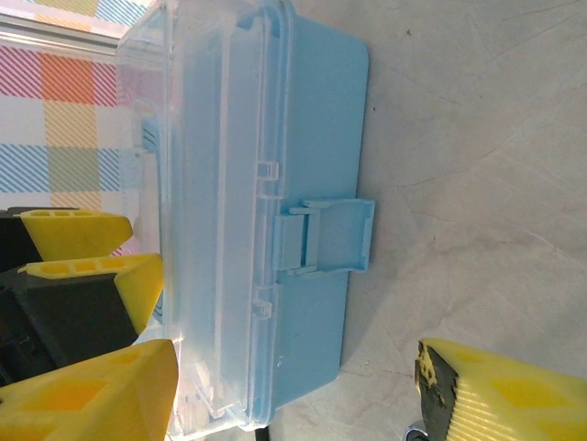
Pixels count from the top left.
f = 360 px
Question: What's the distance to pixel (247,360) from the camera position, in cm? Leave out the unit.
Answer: 20.7

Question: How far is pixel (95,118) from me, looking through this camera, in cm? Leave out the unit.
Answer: 72.6

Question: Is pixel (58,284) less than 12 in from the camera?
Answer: Yes

